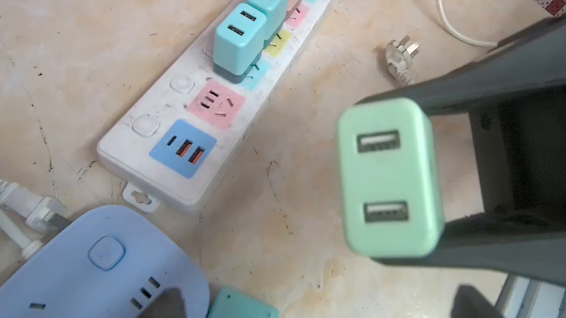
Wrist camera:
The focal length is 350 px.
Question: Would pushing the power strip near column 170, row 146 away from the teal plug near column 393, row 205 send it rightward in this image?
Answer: No.

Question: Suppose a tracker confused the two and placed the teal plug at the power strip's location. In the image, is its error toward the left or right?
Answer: Left.

